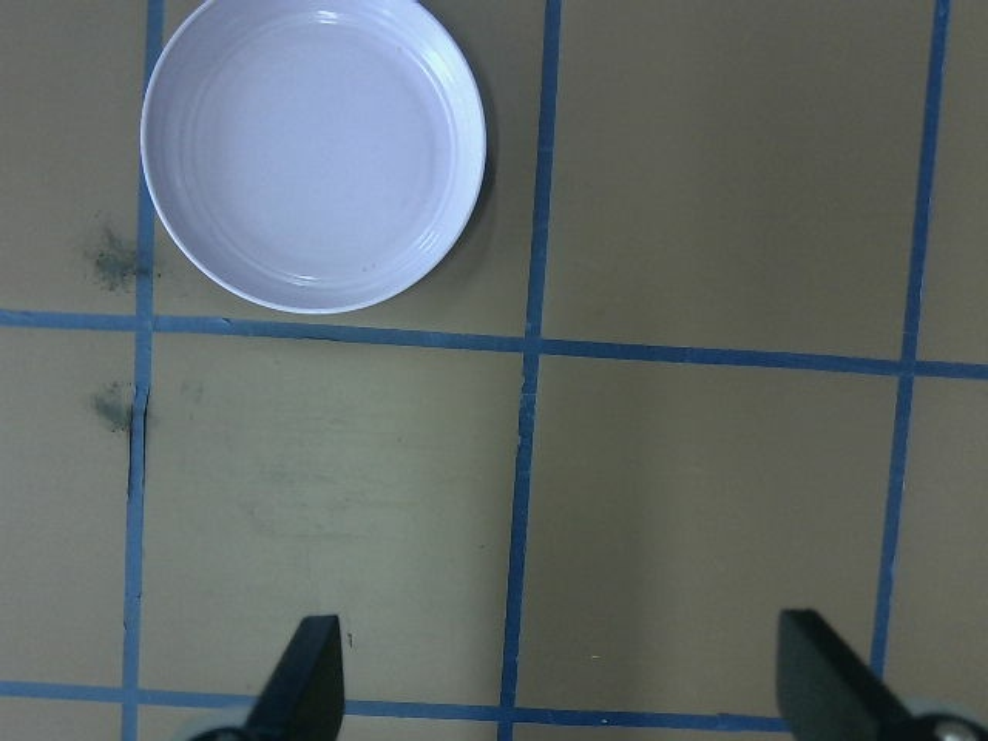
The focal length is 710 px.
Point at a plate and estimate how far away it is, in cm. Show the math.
Pixel: (314, 139)
Edge pixels: (142, 156), (483, 156)
Span in the image = 483 − 142 = 341 px
Physical span ≈ 19.5 cm
Depth = focal length × physical span ÷ span in the image = 710 × 19.5 ÷ 341 = 40.6 cm
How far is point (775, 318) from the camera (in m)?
0.45
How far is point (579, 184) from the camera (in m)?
0.44
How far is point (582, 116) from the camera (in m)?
0.44
